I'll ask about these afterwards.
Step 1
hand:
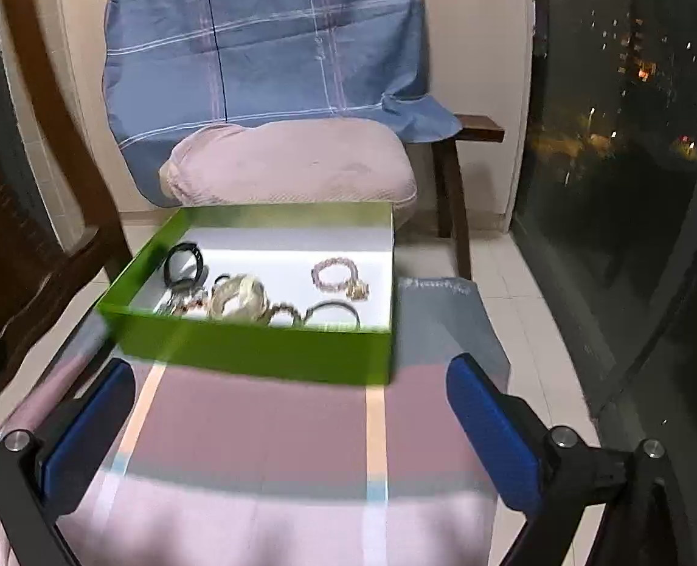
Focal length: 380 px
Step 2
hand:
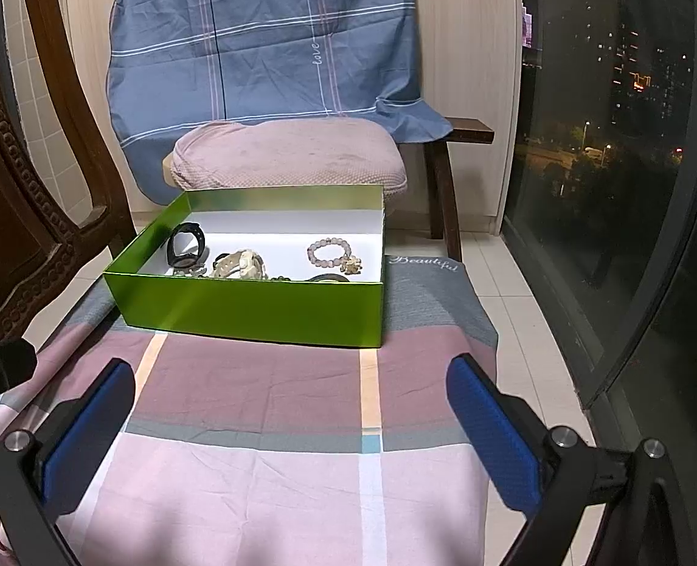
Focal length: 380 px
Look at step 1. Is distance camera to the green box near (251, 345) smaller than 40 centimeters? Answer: yep
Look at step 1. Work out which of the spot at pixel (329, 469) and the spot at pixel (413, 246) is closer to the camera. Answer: spot at pixel (329, 469)
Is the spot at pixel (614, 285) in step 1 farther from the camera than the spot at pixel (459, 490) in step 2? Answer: yep
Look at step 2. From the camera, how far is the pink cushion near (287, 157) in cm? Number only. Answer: 53.6
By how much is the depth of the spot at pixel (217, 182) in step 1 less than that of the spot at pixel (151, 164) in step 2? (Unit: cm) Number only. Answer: 42.0
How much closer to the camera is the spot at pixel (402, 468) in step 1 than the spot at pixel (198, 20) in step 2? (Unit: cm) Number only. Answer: 56.8
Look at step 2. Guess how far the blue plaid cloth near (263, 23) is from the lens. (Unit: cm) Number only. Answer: 85.6
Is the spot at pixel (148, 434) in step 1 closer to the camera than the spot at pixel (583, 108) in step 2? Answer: yep
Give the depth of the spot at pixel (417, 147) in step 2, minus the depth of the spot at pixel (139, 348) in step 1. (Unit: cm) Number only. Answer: 80.8
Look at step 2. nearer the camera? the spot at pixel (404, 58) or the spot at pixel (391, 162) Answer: spot at pixel (391, 162)
